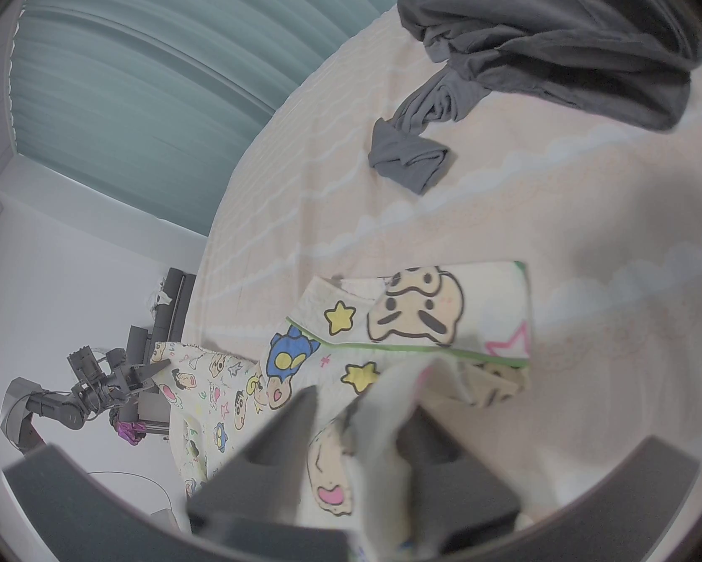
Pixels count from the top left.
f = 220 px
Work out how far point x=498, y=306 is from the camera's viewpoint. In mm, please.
85

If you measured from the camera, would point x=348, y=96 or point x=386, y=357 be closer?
point x=386, y=357

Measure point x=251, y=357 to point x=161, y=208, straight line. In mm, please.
2345

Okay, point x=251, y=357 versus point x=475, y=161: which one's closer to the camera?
point x=475, y=161

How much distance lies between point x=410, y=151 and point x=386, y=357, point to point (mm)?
133

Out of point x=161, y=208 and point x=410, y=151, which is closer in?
point x=410, y=151

